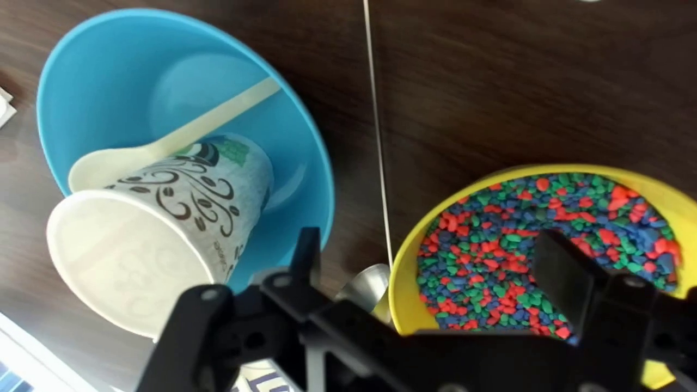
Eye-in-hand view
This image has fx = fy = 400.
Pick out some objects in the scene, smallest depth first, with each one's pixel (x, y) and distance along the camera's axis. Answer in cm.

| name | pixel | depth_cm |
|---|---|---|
| patterned paper cup | [128, 248] | 20.0 |
| colorful gravel | [474, 259] | 24.2 |
| white plastic spoon | [97, 169] | 24.5 |
| blue bowl | [121, 78] | 24.9 |
| yellow bowl | [409, 316] | 25.8 |

